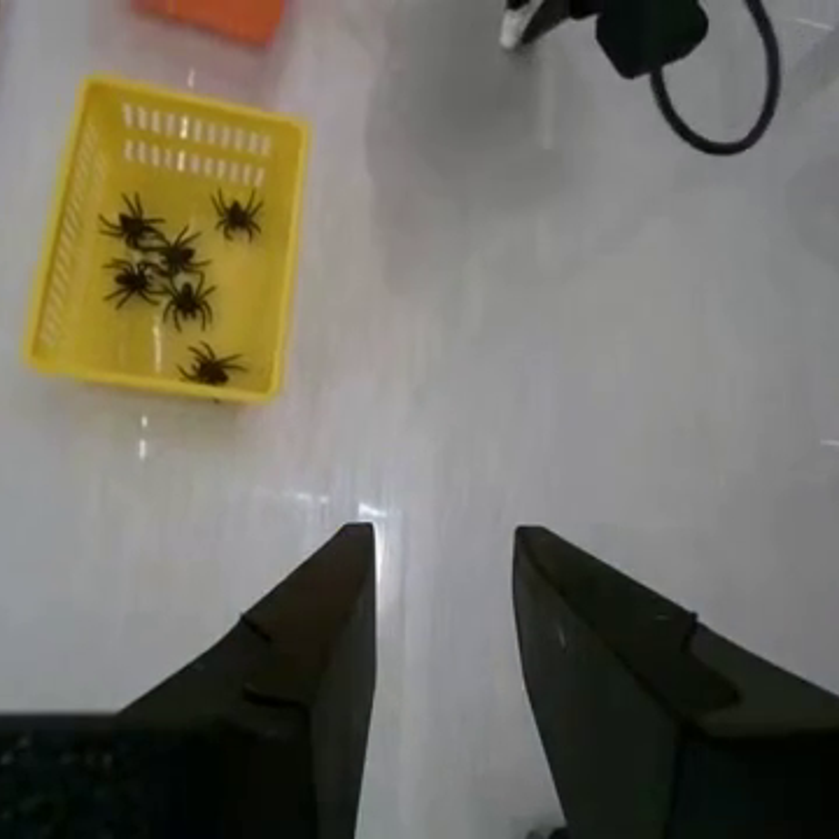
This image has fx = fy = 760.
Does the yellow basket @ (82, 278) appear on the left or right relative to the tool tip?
left

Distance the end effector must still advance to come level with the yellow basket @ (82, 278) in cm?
28.9

